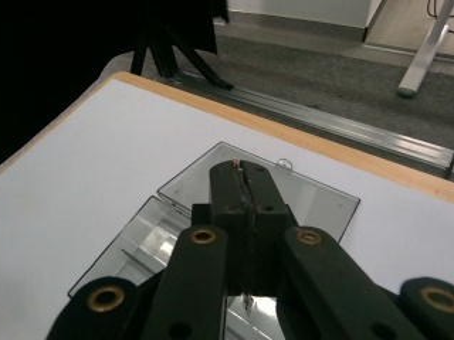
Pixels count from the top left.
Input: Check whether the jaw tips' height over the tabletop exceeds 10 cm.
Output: yes
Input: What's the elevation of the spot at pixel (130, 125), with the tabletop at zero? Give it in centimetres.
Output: 0.0 cm
